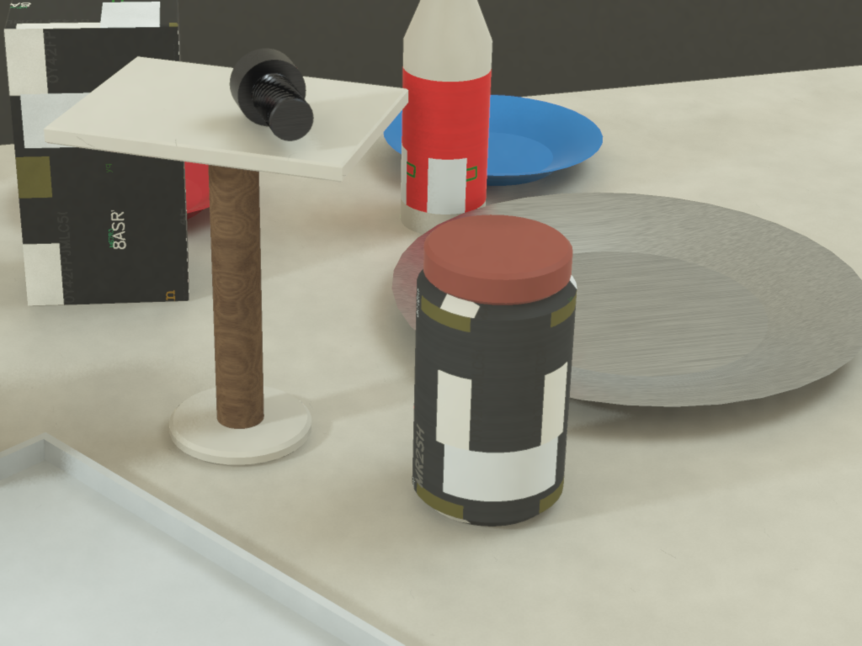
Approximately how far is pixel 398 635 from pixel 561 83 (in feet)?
8.777

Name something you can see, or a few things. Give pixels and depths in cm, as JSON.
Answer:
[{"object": "jar", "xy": [492, 368], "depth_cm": 79.5}, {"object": "box", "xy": [84, 194], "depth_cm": 99.8}]

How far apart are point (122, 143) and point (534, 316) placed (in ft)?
0.638

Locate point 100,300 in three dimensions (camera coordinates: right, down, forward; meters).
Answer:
(-0.186, -0.013, 1.029)

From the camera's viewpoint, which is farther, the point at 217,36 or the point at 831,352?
the point at 217,36

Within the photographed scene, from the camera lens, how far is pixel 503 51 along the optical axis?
3519mm

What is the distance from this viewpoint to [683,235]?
43.61 inches

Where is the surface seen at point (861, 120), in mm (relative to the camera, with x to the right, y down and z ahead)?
(310, -146, 1318)

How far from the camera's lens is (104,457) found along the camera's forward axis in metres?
0.886

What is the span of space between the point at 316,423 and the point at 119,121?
0.635ft

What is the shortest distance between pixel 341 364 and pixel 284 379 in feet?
0.112

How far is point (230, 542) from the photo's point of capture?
2.618 ft

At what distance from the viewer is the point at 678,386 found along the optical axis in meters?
0.939

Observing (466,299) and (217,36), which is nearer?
(466,299)

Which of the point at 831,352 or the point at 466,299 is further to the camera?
the point at 831,352

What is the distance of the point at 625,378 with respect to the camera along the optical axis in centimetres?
95.4

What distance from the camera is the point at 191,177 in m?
1.183

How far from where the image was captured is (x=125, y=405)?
93.1 cm
